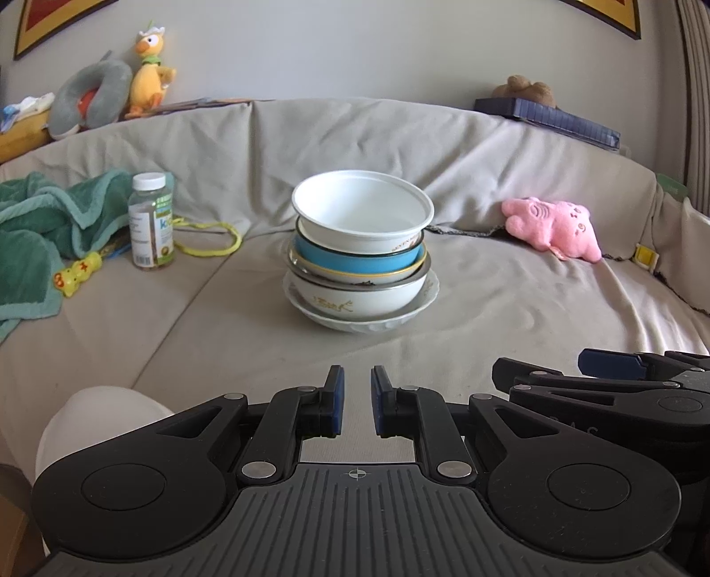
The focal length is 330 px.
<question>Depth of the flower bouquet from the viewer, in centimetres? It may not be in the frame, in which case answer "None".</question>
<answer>None</answer>
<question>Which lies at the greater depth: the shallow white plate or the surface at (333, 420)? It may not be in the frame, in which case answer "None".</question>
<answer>the shallow white plate</answer>
